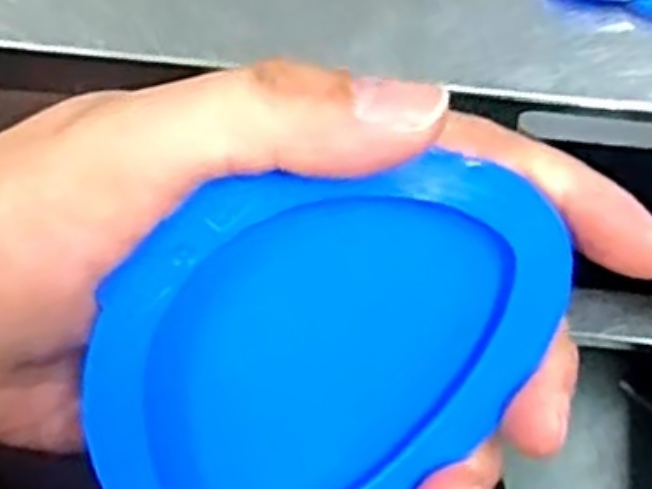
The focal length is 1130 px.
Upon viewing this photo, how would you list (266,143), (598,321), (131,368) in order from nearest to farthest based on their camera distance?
1. (266,143)
2. (131,368)
3. (598,321)

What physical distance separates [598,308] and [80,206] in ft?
2.21

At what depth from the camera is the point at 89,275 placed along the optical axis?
0.20m

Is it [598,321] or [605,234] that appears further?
[598,321]

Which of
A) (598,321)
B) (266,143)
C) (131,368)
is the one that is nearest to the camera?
(266,143)

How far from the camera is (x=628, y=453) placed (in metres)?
1.02

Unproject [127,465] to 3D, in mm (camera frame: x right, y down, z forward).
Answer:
(-36, 41, 215)

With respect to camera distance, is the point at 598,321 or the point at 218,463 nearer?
the point at 218,463

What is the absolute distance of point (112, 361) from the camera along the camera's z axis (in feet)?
0.68

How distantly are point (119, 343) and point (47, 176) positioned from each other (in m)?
0.03

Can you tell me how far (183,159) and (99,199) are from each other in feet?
0.05

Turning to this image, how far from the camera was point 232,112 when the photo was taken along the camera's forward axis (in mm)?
186

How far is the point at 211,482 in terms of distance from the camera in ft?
0.71

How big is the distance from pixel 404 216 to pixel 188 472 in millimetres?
63

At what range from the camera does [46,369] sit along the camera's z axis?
0.22m

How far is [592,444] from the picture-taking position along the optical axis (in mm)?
1040

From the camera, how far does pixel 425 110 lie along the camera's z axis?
0.19 metres

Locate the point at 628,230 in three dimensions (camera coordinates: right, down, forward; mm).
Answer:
(55, -2, 201)

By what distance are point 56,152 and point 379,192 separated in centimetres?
5.5

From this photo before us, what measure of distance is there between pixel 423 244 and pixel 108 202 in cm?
5.6

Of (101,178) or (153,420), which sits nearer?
(101,178)

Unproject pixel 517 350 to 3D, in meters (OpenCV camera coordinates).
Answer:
(0.035, 0.020, 0.207)

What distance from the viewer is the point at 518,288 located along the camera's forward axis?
20.4cm
